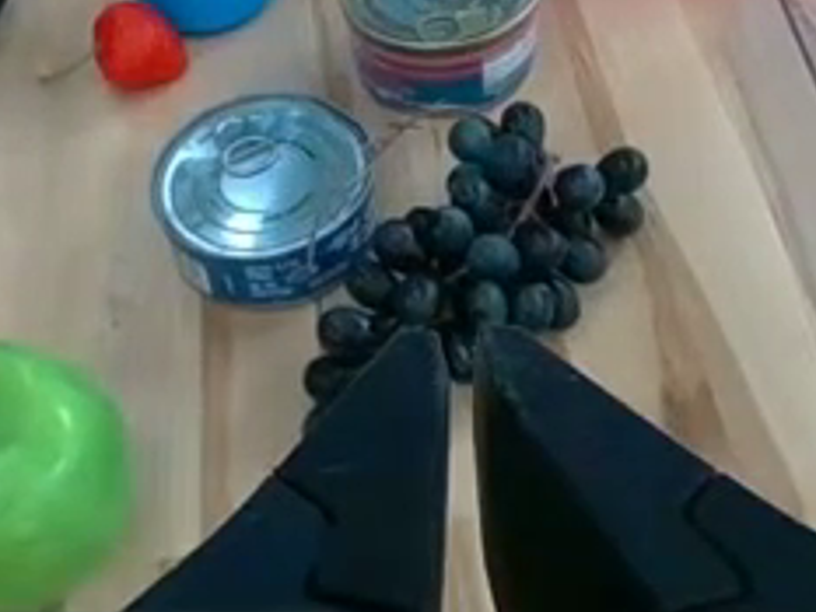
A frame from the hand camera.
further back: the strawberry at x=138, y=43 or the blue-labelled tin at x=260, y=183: the strawberry
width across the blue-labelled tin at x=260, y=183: 3.1 in
